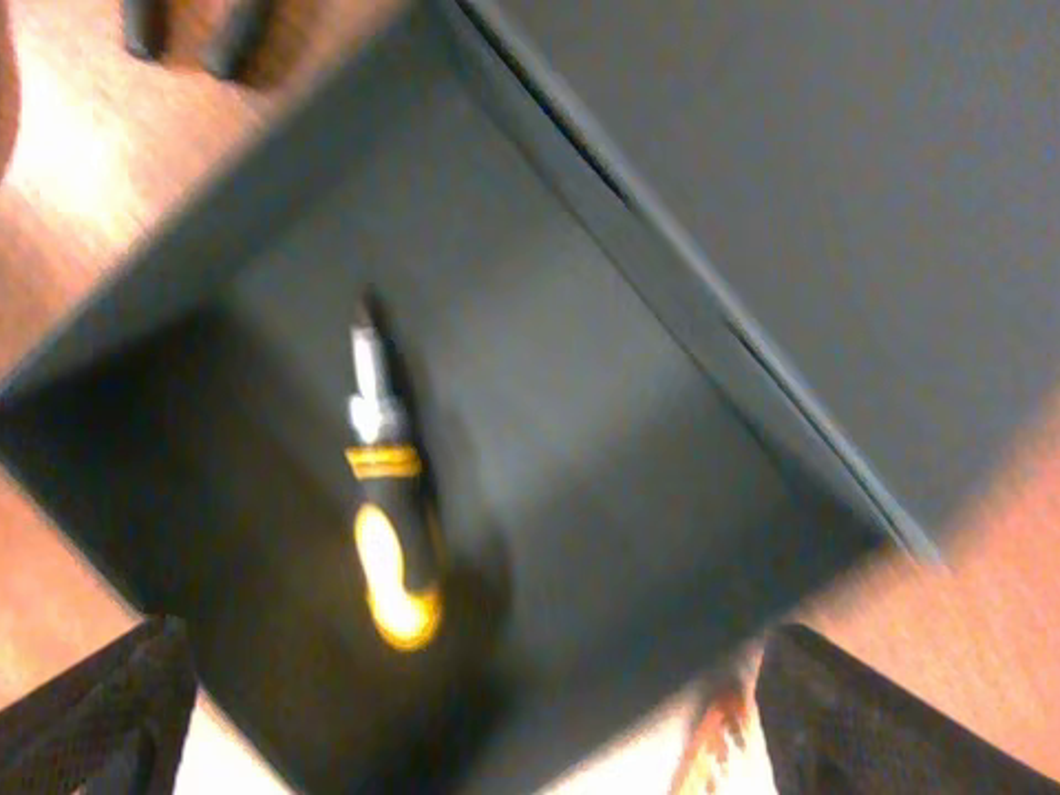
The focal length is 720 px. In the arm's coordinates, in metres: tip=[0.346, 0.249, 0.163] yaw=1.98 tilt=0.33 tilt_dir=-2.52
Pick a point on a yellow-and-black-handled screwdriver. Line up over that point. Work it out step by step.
Yellow-and-black-handled screwdriver: at (396, 520)
Going straight down, the gripper lands at: (511, 440)
Error right in the picture ≈ -0.038 m
Error up in the picture ≈ -0.025 m
Picture right, in the arm's axes = (cos(yaw), sin(yaw)) = (cos(1.98), sin(1.98)) = (-0.398, 0.917)
Picture up, in the arm's axes = (-sin(yaw), cos(yaw)) = (-0.917, -0.398)
Move = error right × picture right + error up × picture up = -0.038 × (-0.398, 0.917) + (-0.025) × (-0.917, -0.398) = (0.038, -0.025) m
New position = tip + move = (0.346, 0.249) + (0.038, -0.025) = (0.384, 0.224) m
Distance to move = √(0.038² + (-0.025)²) = 0.045 m
Lined up to begin with (within 0.02 m)? 0.045 ≥ 0.02, so no
